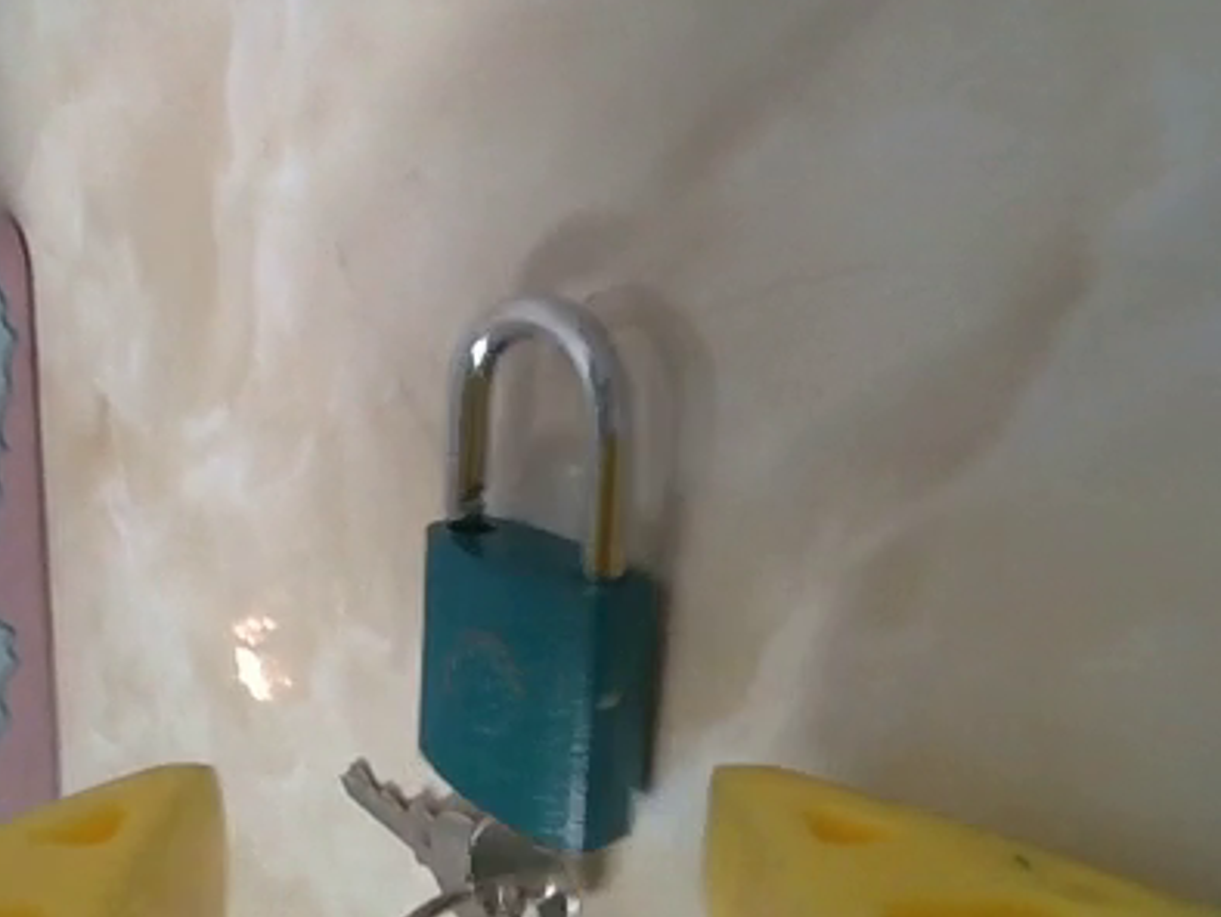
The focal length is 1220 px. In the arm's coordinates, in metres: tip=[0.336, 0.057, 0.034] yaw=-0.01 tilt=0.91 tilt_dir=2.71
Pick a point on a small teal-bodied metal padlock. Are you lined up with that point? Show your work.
Small teal-bodied metal padlock: pixel (537, 683)
Where the gripper would land if lowered straight down: (621, 761)
Gap right in the image ≈ -0.008 m
Gap up in the image ≈ 0.005 m
Image right, in the arm's axes = (cos(yaw), sin(yaw)) = (cos(-0.01), sin(-0.01)) = (1.000, -0.010)
Image up, in the arm's axes = (-sin(yaw), cos(yaw)) = (0.010, 1.000)
Move = gap right × image right + gap up × image up = -0.008 × (1.000, -0.010) + 0.005 × (0.010, 1.000) = (-0.008, 0.005) m
New position = tip + move = (0.336, 0.057) + (-0.008, 0.005) = (0.328, 0.062) m
Length of the move = √((-0.008)² + 0.005²) = 0.009 m
Lined up (within 0.02 m)? 0.009 < 0.02, so yes
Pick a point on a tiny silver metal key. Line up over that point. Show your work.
Tiny silver metal key: pixel (435, 844)
Where the gripper would land if lowered straight down: (621, 761)
Gap right in the image ≈ -0.034 m
Gap up in the image ≈ -0.023 m
Image right, in the arm's axes = (cos(yaw), sin(yaw)) = (cos(-0.01), sin(-0.01)) = (1.000, -0.010)
Image up, in the arm's axes = (-sin(yaw), cos(yaw)) = (0.010, 1.000)
Move = gap right × image right + gap up × image up = -0.034 × (1.000, -0.010) + (-0.023) × (0.010, 1.000) = (-0.034, -0.023) m
New position = tip + move = (0.336, 0.057) + (-0.034, -0.023) = (0.302, 0.034) m
Length of the move = √((-0.034)² + (-0.023)²) = 0.041 m
Lined up before moving (within 0.02 m)? 0.041 ≥ 0.02, so no
